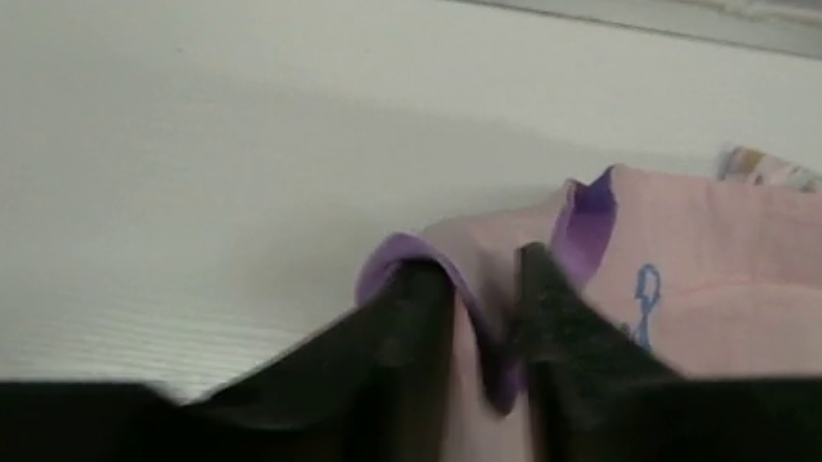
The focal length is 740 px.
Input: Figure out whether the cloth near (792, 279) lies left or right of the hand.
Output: right
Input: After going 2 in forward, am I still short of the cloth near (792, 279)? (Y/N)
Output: Y.
